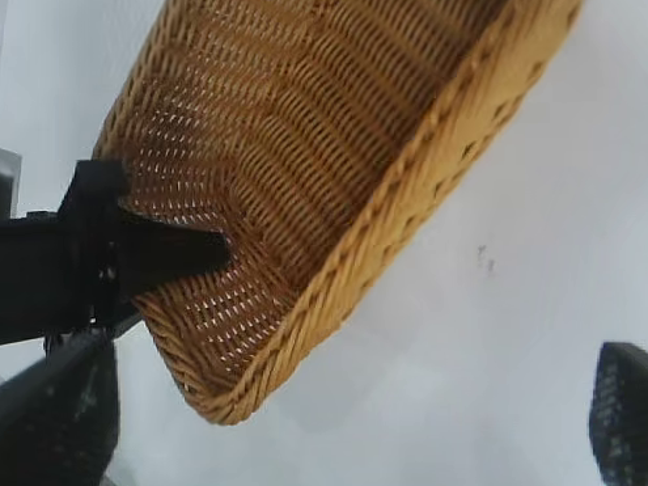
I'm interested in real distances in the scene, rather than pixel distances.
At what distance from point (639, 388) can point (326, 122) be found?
290 millimetres

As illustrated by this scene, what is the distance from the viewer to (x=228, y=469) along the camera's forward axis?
430mm

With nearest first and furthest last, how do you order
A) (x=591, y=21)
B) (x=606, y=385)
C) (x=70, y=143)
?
(x=606, y=385), (x=591, y=21), (x=70, y=143)

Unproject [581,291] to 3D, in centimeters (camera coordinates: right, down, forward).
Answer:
(11.0, 2.1, 28.3)

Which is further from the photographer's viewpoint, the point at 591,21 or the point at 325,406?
the point at 325,406

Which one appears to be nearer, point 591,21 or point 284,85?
point 591,21

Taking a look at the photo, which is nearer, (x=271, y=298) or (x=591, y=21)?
(x=591, y=21)

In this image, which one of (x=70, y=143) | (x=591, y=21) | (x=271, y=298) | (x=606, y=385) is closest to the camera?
(x=606, y=385)

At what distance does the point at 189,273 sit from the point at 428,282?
0.408 ft

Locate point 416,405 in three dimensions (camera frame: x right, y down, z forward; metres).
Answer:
(0.046, 0.080, 0.336)

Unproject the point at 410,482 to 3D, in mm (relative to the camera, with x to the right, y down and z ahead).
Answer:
(43, 118, 339)

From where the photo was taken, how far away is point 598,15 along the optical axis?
282 millimetres

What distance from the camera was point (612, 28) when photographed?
10.96 inches

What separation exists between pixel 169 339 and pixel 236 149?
0.442 feet

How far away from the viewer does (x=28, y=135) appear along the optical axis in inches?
24.35

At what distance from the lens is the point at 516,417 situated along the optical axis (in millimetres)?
302

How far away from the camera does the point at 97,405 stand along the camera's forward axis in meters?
0.115

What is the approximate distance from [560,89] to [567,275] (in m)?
0.082

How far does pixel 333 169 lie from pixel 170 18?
117mm

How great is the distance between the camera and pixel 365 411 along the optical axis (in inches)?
14.09

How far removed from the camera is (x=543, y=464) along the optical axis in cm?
29.3

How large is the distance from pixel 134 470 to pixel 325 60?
1.055 ft

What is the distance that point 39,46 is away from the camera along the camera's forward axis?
61.1 cm
